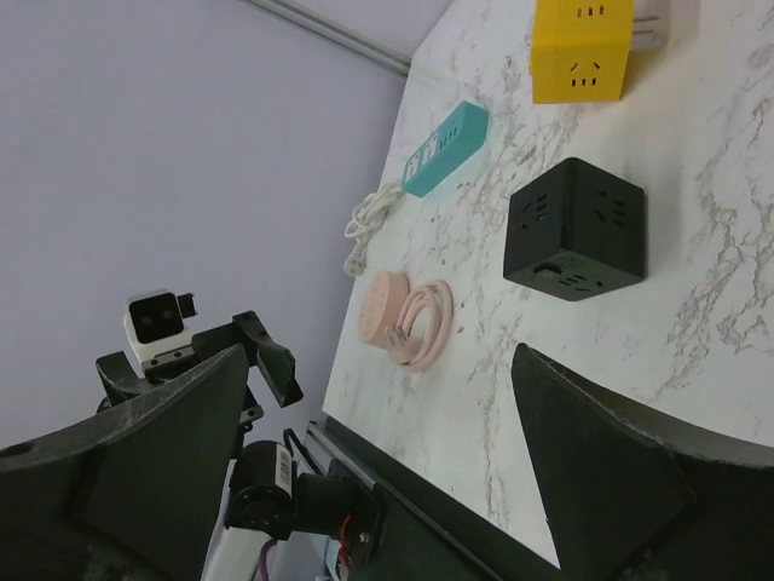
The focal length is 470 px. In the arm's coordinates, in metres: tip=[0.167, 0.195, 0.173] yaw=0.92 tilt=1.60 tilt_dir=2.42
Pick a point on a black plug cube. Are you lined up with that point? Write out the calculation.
Black plug cube: at (576, 242)
Where the gripper would land if lowered vertically: (733, 452)
Error right in the picture ≈ 0.008 m, after correcting for the viewing angle (in raw pixels, the point is left of the landing spot)
Error up in the picture ≈ 0.102 m
Picture right, in the arm's axes = (cos(yaw), sin(yaw)) = (cos(0.92), sin(0.92)) = (0.606, 0.796)
Picture up, in the arm's axes = (-sin(yaw), cos(yaw)) = (-0.796, 0.606)
Move = error right × picture right + error up × picture up = 0.008 × (0.606, 0.796) + 0.102 × (-0.796, 0.606) = (-0.076, 0.068) m
Target = tip + move = (0.167, 0.195) + (-0.076, 0.068) = (0.091, 0.263) m
Distance to move = √((-0.076)² + 0.068²) = 0.102 m
Lined up (within 0.02 m)? 0.102 ≥ 0.02, so no
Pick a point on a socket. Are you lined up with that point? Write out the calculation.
Socket: at (457, 138)
Where the gripper would land if lowered vertically: (733, 452)
Error right in the picture ≈ -0.080 m
Error up in the picture ≈ 0.386 m
Picture right, in the arm's axes = (cos(yaw), sin(yaw)) = (cos(0.92), sin(0.92)) = (0.606, 0.796)
Picture up, in the arm's axes = (-sin(yaw), cos(yaw)) = (-0.796, 0.606)
Move = error right × picture right + error up × picture up = -0.080 × (0.606, 0.796) + 0.386 × (-0.796, 0.606) = (-0.356, 0.170) m
Target = tip + move = (0.167, 0.195) + (-0.356, 0.170) = (-0.189, 0.365) m
Distance to move = √((-0.356)² + 0.170²) = 0.395 m
Lined up (within 0.02 m)? 0.395 ≥ 0.02, so no
